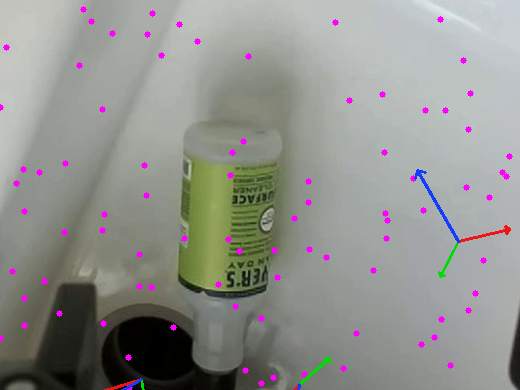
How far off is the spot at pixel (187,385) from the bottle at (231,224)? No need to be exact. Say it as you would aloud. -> Twenty centimetres
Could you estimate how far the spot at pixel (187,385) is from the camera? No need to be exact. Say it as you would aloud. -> Sixty-six centimetres
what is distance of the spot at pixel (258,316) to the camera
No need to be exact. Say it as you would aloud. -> Sixty-three centimetres
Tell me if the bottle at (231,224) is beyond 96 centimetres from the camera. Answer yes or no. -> No
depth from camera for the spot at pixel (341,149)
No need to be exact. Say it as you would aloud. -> Fifty-eight centimetres
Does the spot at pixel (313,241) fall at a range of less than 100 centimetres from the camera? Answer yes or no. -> Yes
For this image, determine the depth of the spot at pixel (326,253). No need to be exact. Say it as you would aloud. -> Sixty centimetres
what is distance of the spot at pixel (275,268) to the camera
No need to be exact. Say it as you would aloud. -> Sixty-one centimetres
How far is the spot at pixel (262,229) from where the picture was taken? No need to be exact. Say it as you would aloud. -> Fifty-four centimetres
